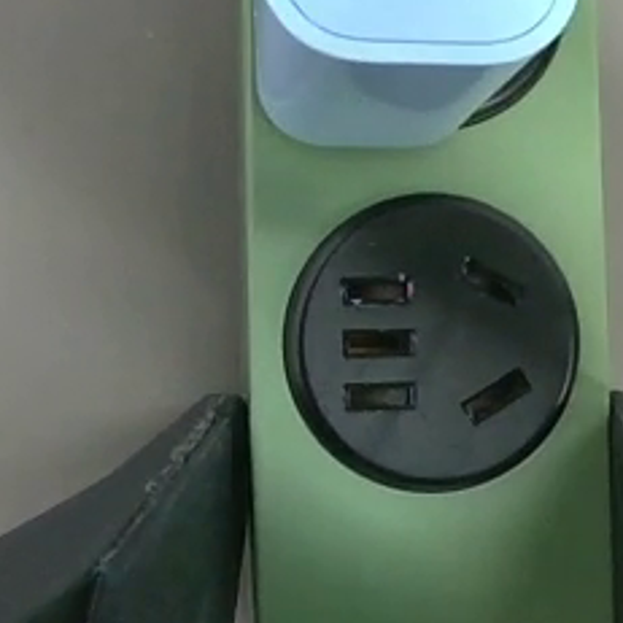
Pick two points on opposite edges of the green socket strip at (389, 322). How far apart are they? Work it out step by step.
True span ≈ 4.5 cm
Endpoints: (248, 325), (604, 318)
Span in pixels = √((604 − 248)² + (325 − 318)²) = 356 px
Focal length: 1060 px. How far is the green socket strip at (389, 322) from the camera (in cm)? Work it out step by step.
Depth = focal length × true span ÷ span in pixels = 1060 × 4.5 ÷ 356 = 13.4 cm
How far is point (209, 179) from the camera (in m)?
0.156
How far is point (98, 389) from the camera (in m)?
0.152
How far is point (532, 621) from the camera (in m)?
0.132
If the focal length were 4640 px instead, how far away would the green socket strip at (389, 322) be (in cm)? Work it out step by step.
Depth = focal length × true span ÷ span in pixels = 4640 × 4.5 ÷ 356 = 58.7 cm
